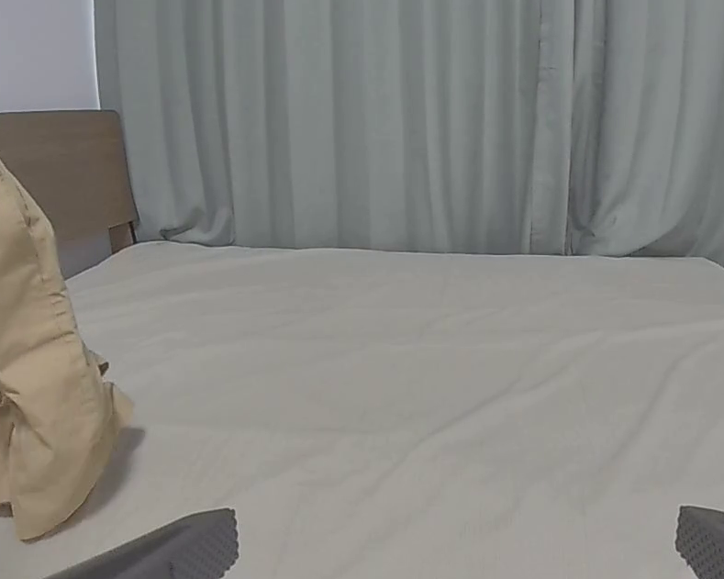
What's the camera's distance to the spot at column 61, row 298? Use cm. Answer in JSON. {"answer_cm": 46.6}
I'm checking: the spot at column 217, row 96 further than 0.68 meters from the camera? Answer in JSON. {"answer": true}
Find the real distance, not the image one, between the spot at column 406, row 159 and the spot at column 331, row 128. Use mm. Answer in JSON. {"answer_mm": 255}
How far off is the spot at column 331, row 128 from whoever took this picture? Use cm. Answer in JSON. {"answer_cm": 144.8}
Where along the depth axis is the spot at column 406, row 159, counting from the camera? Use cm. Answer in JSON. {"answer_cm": 142.6}
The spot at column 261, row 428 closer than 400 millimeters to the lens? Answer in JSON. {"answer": false}
